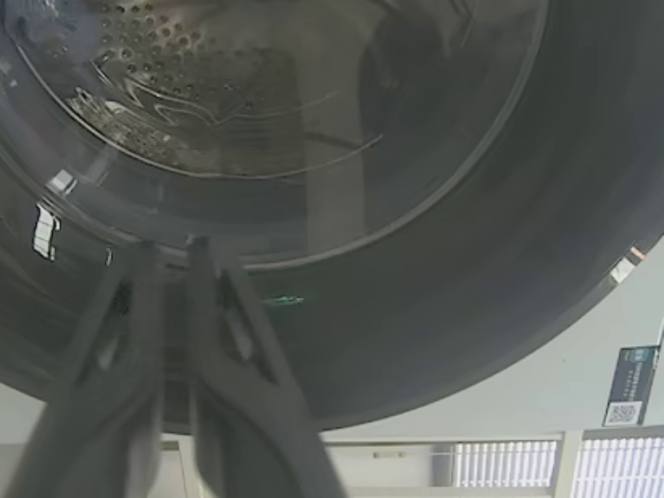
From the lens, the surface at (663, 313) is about 19.7 inches away.
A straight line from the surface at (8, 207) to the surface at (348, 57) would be 7.7 inches long.
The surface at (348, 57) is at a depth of 15.7 inches.
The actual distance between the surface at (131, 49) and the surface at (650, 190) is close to 10.4 inches.
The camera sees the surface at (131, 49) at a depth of 15.3 inches.
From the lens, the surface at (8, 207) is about 15.7 inches away.
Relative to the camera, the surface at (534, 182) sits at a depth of 16.2 inches.
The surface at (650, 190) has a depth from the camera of 15.8 inches.
